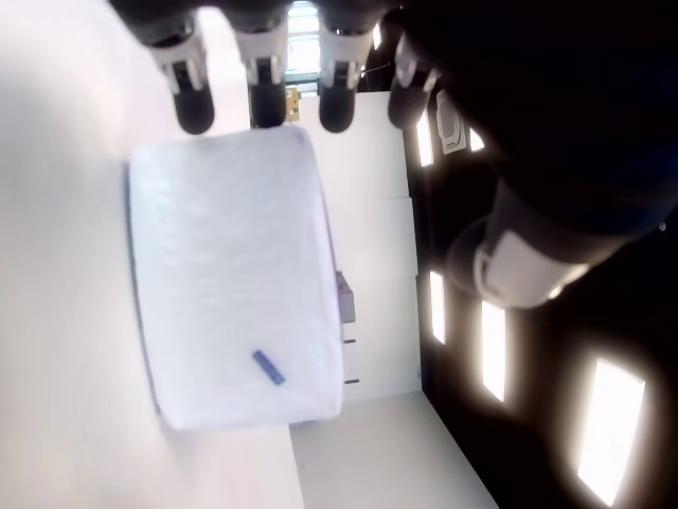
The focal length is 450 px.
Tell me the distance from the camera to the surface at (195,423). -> From the lens, the surface at (195,423) is about 14.4cm away.
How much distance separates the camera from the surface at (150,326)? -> In this image, the depth of the surface at (150,326) is roughly 14.1cm.
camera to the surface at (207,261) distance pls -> Relative to the camera, the surface at (207,261) sits at a depth of 14.4cm.
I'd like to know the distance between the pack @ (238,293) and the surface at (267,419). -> The vector from the pack @ (238,293) to the surface at (267,419) has a length of 4.6cm.
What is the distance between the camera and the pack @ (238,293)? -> In this image, the depth of the pack @ (238,293) is roughly 14.5cm.
